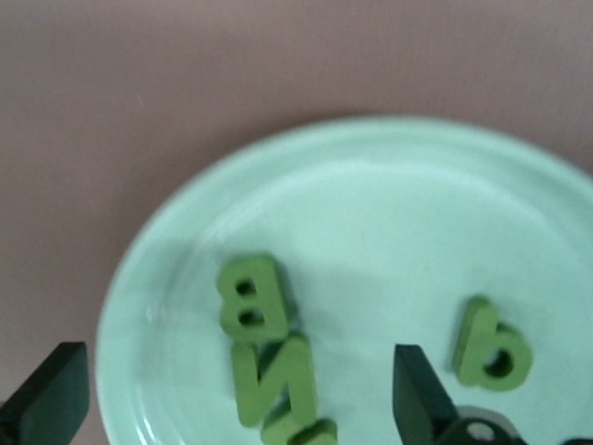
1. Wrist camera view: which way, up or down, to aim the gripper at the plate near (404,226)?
Up.
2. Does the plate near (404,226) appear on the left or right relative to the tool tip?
Right.
